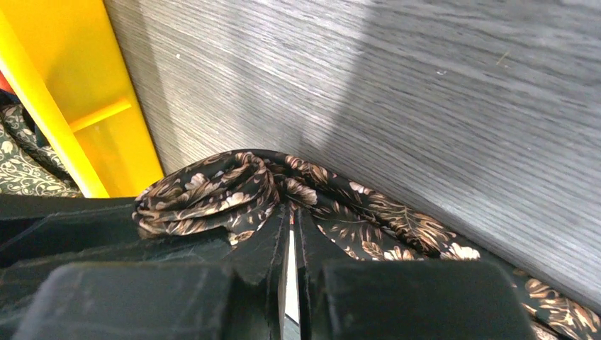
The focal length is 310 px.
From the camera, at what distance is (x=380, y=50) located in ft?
0.306

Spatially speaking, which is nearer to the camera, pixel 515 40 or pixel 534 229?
pixel 515 40

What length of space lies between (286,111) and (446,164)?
0.068 meters

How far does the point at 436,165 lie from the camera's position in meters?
0.103

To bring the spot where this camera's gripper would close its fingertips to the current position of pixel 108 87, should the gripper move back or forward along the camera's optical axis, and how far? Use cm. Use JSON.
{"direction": "forward", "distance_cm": 4.4}

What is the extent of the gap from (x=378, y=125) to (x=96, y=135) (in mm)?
183

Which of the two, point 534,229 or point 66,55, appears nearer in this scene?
point 534,229

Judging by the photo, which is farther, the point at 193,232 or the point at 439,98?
the point at 193,232

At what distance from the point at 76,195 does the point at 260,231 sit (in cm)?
19.7

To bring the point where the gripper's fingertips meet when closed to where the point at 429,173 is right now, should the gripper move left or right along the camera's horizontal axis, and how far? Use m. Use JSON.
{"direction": "right", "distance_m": 0.049}

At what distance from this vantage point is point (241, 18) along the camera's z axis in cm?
12.0

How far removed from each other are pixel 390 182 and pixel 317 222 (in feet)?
0.114

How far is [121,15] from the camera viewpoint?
17.2 centimetres

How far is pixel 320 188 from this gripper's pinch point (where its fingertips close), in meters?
0.025

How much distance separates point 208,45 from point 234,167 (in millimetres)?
61

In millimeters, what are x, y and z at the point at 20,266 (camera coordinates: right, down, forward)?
(-80, 27, 88)

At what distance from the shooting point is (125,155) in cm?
22.5

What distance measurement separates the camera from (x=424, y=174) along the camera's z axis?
0.355 ft

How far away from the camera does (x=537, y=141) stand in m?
0.081

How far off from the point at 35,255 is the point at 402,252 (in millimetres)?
132

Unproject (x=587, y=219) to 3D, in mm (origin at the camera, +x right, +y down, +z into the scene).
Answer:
(80, 12, 84)

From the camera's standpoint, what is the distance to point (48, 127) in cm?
16.6

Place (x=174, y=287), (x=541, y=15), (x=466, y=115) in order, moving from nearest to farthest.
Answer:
(x=174, y=287) → (x=541, y=15) → (x=466, y=115)

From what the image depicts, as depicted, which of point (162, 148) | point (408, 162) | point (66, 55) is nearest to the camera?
point (408, 162)

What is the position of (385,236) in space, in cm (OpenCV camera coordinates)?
(3.5, 2.5, 12.2)

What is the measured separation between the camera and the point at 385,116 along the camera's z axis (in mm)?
105

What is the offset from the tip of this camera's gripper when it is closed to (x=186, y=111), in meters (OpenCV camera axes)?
(-0.065, -0.056, 0.039)
